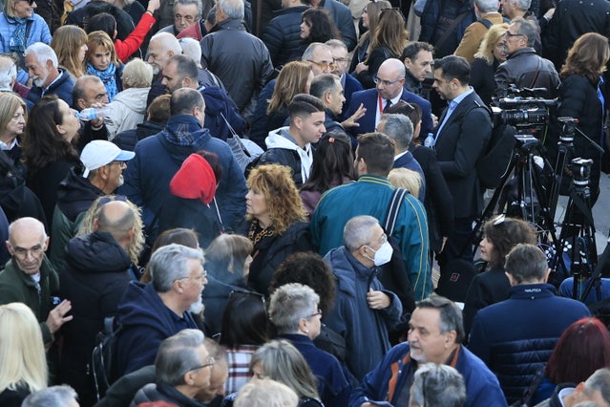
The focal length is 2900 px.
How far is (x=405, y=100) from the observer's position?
20.1 m

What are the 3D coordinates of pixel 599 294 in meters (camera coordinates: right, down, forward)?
(1.76, 0.54, 17.32)

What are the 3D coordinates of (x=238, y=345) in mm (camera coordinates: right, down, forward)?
(-300, 637, 13060)

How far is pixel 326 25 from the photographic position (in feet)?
72.8

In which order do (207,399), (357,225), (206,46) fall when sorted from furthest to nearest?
1. (206,46)
2. (357,225)
3. (207,399)

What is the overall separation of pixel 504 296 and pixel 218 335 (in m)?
1.51

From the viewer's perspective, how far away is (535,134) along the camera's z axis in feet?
64.8

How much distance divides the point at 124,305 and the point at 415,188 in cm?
371

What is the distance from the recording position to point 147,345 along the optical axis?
43.4ft

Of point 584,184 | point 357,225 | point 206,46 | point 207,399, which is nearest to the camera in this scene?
point 207,399

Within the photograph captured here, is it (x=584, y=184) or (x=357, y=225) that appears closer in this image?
(x=357, y=225)

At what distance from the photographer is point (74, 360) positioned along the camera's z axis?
14.3 m

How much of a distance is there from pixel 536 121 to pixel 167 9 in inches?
226

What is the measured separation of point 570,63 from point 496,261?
6992 millimetres

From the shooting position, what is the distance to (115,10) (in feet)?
77.5

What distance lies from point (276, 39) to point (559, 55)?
4221 mm

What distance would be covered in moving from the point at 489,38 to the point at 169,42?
3.66 m

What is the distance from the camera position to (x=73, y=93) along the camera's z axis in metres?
19.4

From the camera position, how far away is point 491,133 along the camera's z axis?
1949 centimetres

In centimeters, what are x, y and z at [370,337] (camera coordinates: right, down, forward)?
(33, 68, 1475)

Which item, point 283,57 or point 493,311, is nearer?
point 493,311

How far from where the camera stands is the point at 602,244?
2377 cm
